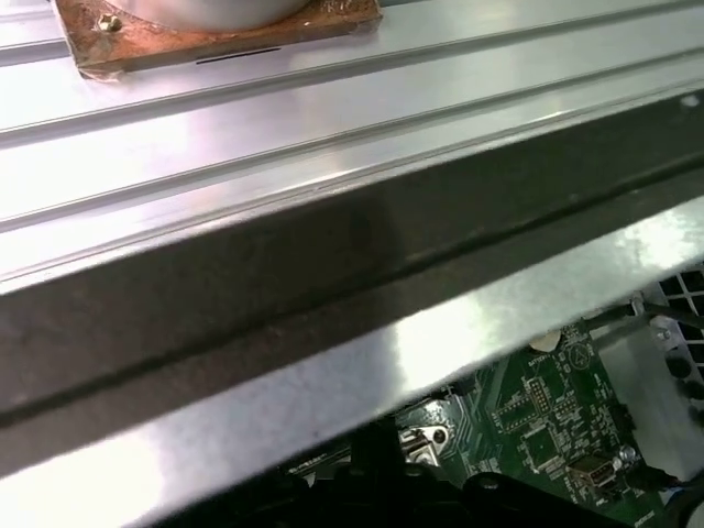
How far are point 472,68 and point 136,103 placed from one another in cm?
18.7

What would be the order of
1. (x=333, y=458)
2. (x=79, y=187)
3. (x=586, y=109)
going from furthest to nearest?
(x=586, y=109)
(x=79, y=187)
(x=333, y=458)

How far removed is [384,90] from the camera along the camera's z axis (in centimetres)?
24.1

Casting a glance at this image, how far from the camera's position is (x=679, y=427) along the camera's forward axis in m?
0.237

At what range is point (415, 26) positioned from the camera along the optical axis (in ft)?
0.837

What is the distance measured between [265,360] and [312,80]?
8.90 inches

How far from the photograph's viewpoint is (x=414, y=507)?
0.098 meters

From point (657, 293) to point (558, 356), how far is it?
0.279 ft

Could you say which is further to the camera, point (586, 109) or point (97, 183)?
point (586, 109)

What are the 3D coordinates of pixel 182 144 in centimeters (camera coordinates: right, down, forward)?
(-8.0, -5.9, 20.8)

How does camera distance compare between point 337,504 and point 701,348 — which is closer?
point 337,504

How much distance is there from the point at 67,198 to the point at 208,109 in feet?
0.251

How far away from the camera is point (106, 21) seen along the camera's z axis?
0.663ft

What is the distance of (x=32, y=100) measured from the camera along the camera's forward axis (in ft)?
0.641

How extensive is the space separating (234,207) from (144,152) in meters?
0.049

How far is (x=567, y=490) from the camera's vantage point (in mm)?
199

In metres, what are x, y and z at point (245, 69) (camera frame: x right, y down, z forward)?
(-0.053, -0.102, 0.223)

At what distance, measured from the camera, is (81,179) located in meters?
0.194

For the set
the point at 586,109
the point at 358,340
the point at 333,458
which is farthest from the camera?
the point at 586,109

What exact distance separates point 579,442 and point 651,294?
0.102 m

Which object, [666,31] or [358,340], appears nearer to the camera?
[358,340]

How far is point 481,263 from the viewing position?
4.0 cm

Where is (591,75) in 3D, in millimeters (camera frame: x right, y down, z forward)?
(157, -126, 280)
